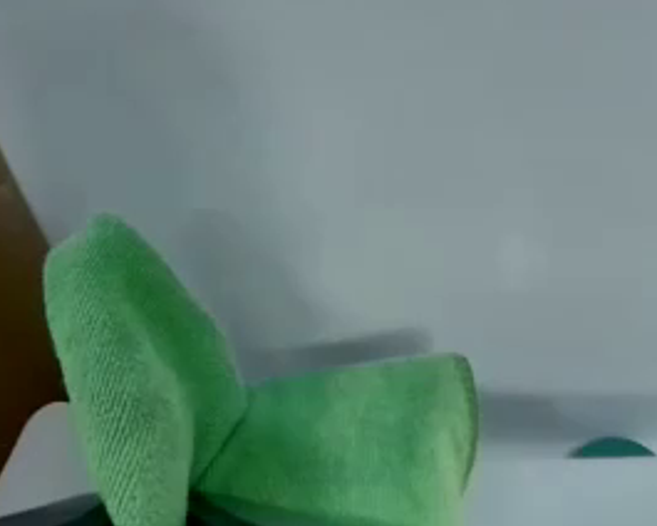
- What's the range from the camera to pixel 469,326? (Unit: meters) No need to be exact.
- Roughly 0.14 m.
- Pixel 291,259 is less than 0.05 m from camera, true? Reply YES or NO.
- NO.
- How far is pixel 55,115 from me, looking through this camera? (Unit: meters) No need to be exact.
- Roughly 0.11 m.
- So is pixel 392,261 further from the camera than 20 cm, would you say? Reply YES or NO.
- NO.
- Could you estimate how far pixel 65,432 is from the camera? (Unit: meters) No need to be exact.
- Roughly 0.12 m.
